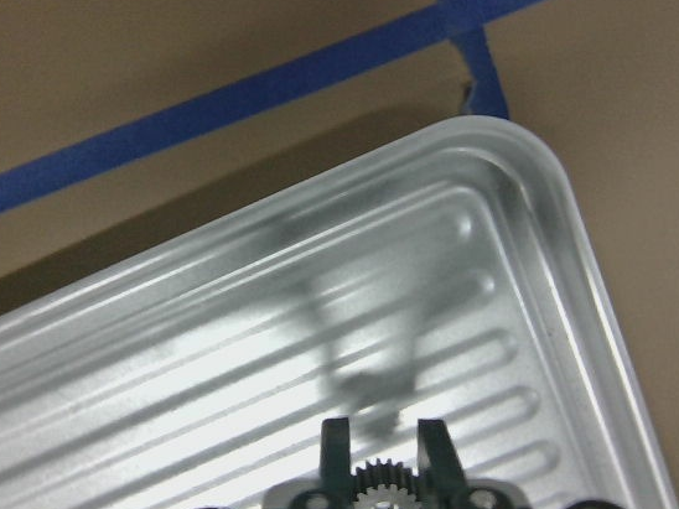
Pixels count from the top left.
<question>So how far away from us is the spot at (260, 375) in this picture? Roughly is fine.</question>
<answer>176 millimetres</answer>
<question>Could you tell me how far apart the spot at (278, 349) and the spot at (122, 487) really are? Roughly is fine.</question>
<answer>66 millimetres</answer>
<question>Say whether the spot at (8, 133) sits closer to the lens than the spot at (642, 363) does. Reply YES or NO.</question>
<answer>YES</answer>
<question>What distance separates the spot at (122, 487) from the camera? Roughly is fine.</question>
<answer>180 millimetres</answer>
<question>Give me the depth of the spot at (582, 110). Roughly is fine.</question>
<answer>168 millimetres</answer>
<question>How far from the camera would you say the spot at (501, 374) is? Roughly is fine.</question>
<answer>180 millimetres</answer>
